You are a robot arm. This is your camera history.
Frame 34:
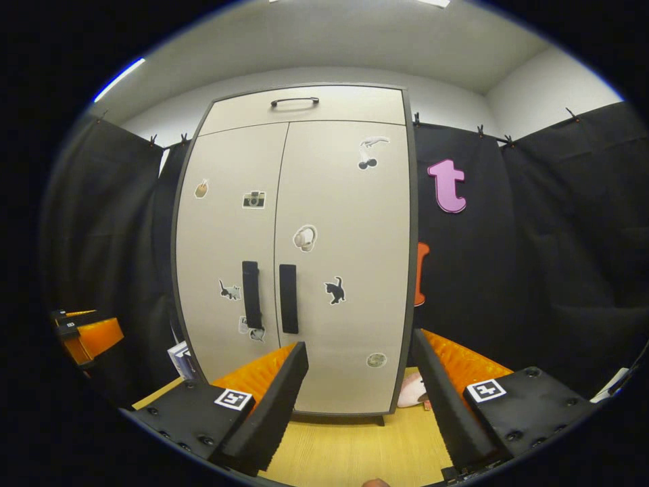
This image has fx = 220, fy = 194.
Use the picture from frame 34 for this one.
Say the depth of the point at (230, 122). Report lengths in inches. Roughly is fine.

The estimated depth of the point at (230, 122) from the camera is 18 inches.

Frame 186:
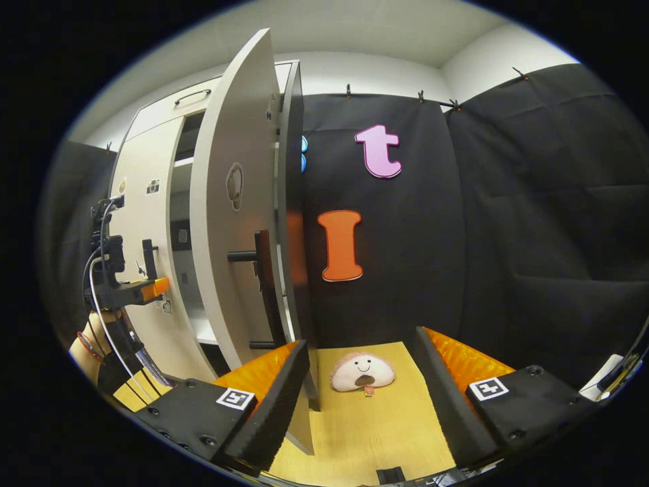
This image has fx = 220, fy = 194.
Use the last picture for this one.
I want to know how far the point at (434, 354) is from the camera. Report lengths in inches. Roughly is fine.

In camera coordinates, the point at (434, 354) has a depth of 4 inches.

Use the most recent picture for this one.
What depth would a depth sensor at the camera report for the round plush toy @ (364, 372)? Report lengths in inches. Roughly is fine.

The distance from the camera to the round plush toy @ (364, 372) is 22 inches.

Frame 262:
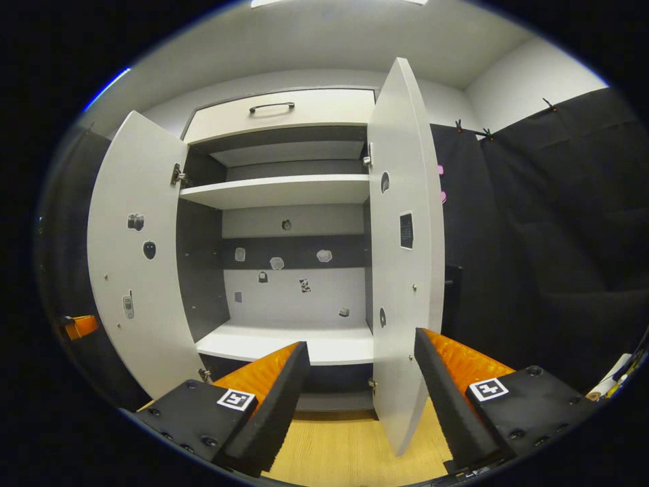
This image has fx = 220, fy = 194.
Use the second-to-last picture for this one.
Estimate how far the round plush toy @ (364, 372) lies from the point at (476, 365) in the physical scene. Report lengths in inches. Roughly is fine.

The round plush toy @ (364, 372) lies at a distance from the point at (476, 365) of about 25 inches.

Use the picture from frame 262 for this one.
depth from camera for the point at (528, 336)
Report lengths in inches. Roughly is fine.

Seen from the camera, the point at (528, 336) lies at a depth of 22 inches.

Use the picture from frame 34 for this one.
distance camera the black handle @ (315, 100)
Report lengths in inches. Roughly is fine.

The photo places the black handle @ (315, 100) at a depth of 17 inches.

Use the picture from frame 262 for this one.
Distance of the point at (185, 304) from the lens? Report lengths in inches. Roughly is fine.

In camera coordinates, the point at (185, 304) has a depth of 18 inches.

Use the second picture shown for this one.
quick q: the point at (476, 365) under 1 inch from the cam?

no

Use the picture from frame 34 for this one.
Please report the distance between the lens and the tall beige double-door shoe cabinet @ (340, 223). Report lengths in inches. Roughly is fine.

From the lens, the tall beige double-door shoe cabinet @ (340, 223) is about 17 inches away.

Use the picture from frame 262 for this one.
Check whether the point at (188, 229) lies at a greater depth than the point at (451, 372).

yes

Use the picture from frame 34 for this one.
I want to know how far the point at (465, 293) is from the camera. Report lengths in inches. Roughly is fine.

Relative to the camera, the point at (465, 293) sits at a depth of 33 inches.

